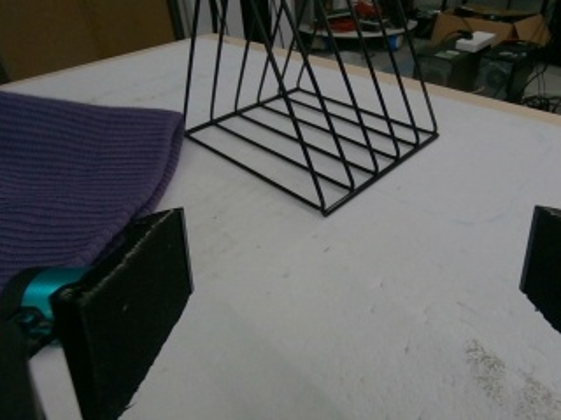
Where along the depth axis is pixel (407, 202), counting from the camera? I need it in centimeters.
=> About 27.4 cm from the camera.
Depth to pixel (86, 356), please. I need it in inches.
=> About 2.4 in.
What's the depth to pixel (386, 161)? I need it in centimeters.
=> I'd say 31.9 cm.
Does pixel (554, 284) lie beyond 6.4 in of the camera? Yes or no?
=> No
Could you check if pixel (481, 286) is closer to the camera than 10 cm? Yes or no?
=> No
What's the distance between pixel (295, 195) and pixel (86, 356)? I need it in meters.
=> About 0.232 m, straight-line.
